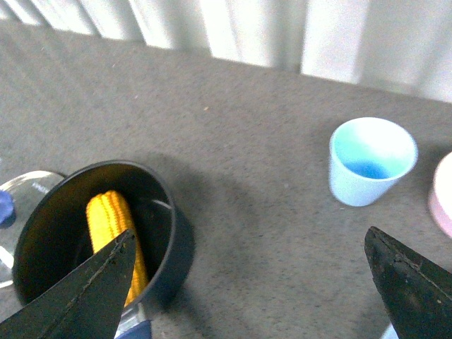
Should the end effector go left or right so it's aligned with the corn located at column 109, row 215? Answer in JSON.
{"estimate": "left"}
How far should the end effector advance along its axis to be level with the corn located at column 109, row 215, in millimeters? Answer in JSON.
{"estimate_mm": 180}
